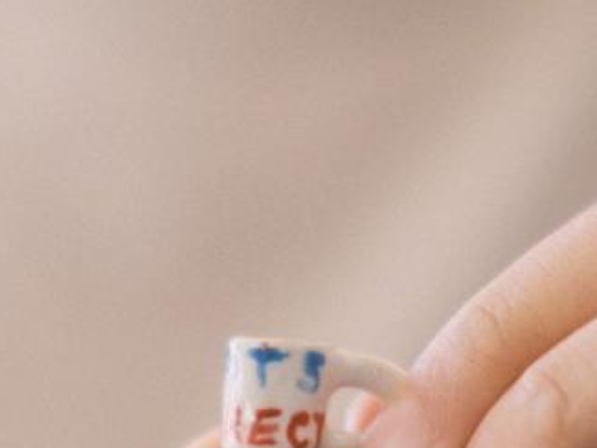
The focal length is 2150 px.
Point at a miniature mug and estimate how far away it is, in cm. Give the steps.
Position in the image: (294, 397)
Edge pixels: (225, 408), (406, 377)
Span in pixels = sqrt((406 - 225)^2 + (408 - 377)^2) = 184 px
True span ≈ 2.0 cm
Depth = focal length * true span / span in pixels = 2150 * 2.0 / 184 = 23.4 cm
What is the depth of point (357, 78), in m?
0.335
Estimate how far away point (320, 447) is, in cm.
24.3
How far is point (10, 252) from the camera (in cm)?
33.7
